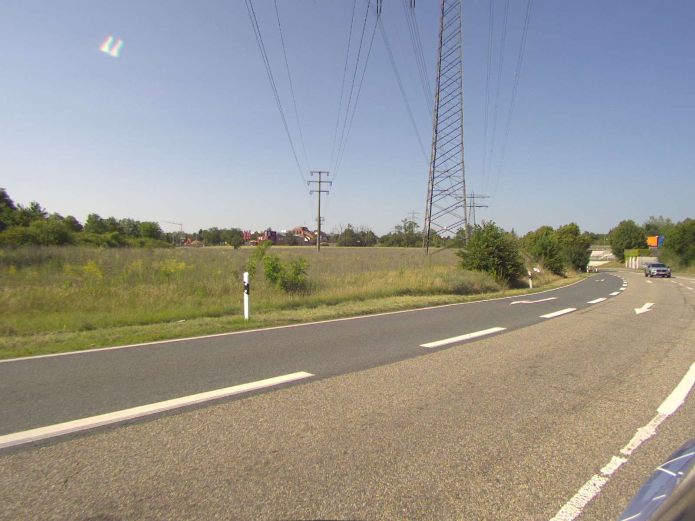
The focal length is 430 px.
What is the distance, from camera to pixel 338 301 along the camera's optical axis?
14012 millimetres

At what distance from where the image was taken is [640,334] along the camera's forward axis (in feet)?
30.2

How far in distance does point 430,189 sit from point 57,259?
5024cm

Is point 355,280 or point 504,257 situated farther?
point 504,257

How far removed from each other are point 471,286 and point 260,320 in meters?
14.6

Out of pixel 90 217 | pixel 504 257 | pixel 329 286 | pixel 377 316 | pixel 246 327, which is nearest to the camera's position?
pixel 246 327

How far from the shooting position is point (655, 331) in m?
9.53

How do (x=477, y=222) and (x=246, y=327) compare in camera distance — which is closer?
(x=246, y=327)

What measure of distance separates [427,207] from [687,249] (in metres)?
51.7

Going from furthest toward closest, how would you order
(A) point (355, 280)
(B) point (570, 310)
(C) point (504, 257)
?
1. (C) point (504, 257)
2. (A) point (355, 280)
3. (B) point (570, 310)

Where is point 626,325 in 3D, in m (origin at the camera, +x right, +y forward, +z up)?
(6.47, 10.40, -1.45)

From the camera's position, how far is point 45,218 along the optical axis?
180ft

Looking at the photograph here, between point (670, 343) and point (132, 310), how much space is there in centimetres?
1186

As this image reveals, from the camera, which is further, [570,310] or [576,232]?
[576,232]

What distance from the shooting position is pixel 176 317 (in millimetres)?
10234

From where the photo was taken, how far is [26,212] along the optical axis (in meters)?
53.0

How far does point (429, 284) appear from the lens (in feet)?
62.0

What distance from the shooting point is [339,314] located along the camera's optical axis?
37.3 ft

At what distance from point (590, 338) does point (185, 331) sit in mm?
7822

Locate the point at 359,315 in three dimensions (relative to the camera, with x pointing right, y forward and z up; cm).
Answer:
(30, 1132, -139)

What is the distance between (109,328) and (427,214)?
57.5 metres

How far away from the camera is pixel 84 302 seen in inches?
439

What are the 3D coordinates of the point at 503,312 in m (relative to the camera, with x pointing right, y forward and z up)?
(4.48, 12.72, -1.44)
